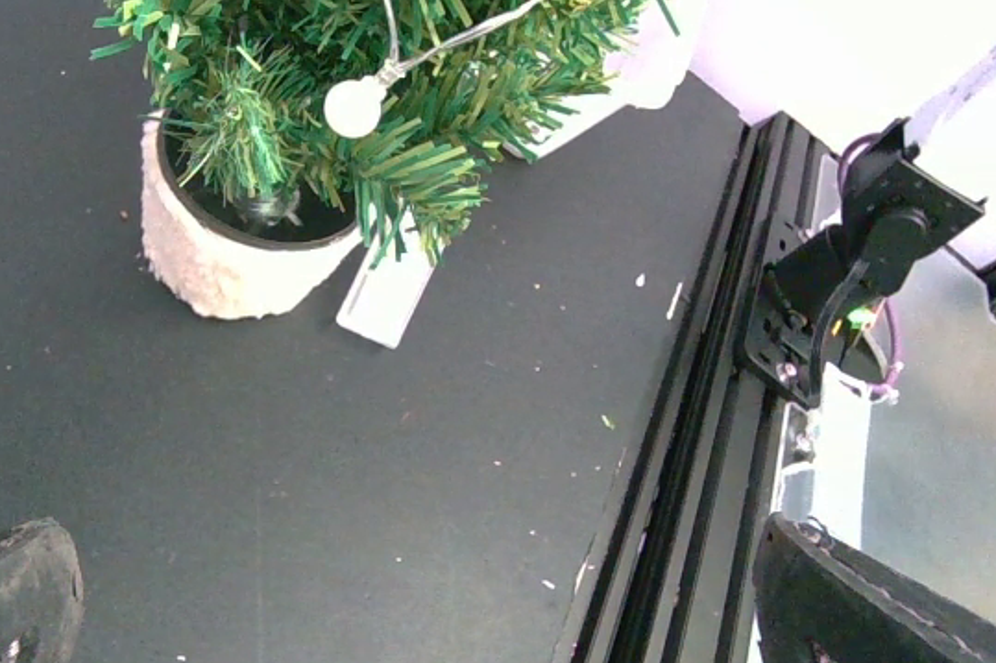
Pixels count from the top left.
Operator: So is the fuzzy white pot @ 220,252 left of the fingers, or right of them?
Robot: Should be left.
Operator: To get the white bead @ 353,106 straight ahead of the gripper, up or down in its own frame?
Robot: Move the gripper up.
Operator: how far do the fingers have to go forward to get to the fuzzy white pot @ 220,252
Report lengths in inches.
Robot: 7.7 in ahead.
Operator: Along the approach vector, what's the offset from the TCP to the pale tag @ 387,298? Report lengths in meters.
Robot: I'd say 0.288 m.
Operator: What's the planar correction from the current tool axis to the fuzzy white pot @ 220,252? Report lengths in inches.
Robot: Shift 3.2 in left and 1.2 in down.
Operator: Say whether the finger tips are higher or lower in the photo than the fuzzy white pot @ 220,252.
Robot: The finger tips are lower in the photo.
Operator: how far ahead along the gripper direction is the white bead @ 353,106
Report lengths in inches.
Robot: Around 5.2 in to go.
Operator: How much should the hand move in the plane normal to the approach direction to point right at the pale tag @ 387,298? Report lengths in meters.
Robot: Go 0.020 m left and 0.093 m down.
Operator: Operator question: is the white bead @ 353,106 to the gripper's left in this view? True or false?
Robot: true
